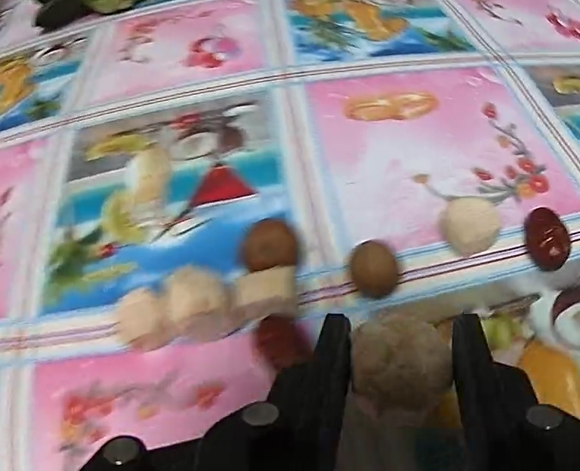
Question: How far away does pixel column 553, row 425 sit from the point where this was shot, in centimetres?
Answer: 6.3 cm

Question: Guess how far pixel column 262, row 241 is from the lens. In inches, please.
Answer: 6.7 in

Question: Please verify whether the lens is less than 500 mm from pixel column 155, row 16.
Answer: yes

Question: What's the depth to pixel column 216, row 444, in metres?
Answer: 0.076 m

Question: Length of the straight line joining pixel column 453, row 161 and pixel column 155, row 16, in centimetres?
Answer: 27.4 cm

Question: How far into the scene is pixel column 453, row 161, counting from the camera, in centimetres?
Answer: 21.5 cm

